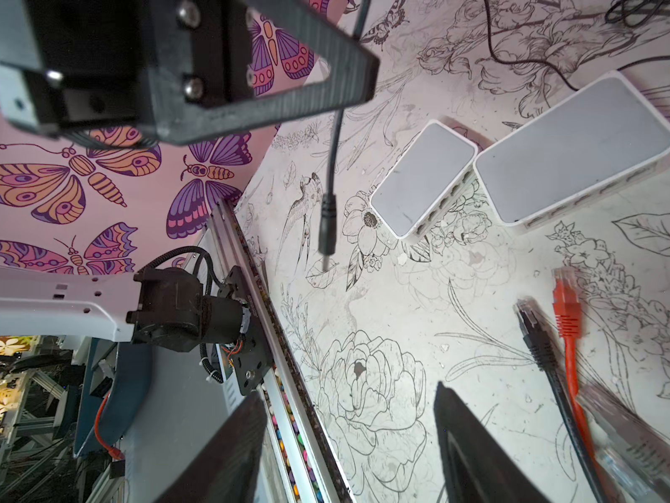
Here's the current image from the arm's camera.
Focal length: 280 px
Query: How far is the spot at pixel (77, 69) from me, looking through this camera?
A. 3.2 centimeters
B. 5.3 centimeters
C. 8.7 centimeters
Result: C. 8.7 centimeters
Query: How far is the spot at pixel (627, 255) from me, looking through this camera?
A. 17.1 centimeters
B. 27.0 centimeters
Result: A. 17.1 centimeters
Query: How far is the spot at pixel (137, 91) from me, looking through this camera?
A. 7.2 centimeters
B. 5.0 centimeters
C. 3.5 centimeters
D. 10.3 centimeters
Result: D. 10.3 centimeters
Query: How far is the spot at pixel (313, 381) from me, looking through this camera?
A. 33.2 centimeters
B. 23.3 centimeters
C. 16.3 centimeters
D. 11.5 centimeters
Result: A. 33.2 centimeters
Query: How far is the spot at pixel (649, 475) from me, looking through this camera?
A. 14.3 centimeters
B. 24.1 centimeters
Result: A. 14.3 centimeters
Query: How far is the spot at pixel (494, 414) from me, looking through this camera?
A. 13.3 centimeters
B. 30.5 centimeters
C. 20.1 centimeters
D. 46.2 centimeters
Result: C. 20.1 centimeters
